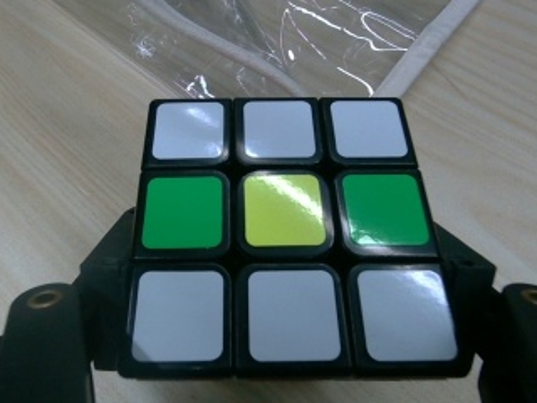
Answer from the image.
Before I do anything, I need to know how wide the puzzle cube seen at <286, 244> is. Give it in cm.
Best guess: 6.0 centimetres.
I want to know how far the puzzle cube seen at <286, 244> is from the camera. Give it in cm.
Estimated at 7.2 centimetres.
